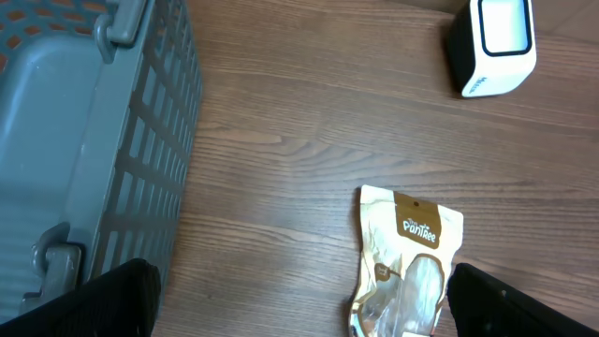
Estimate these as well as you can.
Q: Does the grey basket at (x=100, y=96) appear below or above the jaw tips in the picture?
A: above
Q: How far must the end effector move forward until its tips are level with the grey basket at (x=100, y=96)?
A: ~8.6 cm
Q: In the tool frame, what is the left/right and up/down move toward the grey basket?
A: 10.3 cm left, then 3.7 cm up
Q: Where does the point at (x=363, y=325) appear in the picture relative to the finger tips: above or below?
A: below
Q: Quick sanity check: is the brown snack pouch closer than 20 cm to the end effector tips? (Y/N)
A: N
